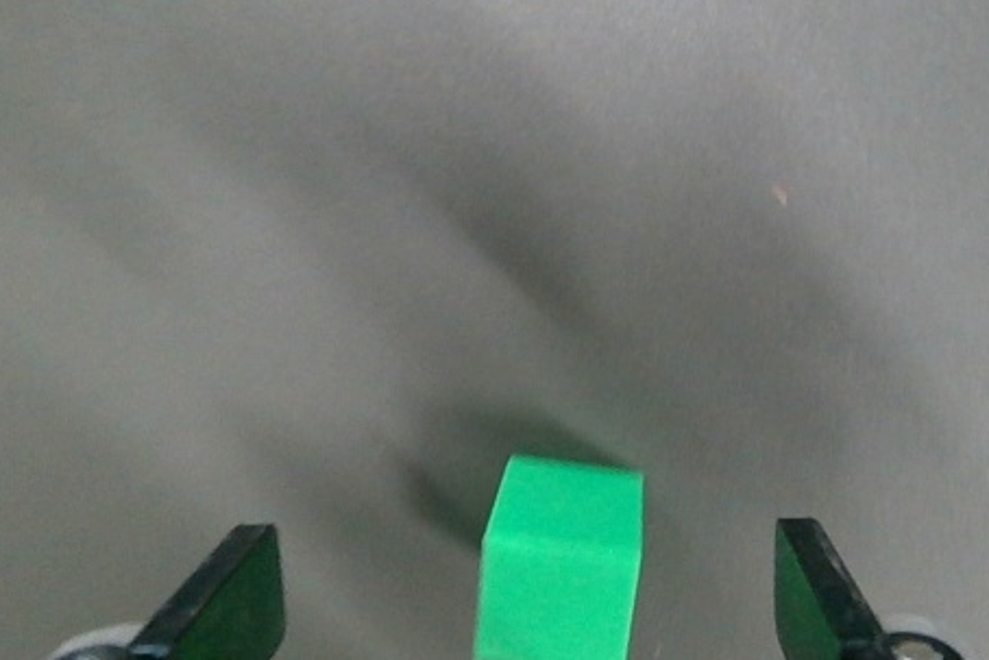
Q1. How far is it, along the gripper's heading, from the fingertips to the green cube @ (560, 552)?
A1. 2.1 centimetres

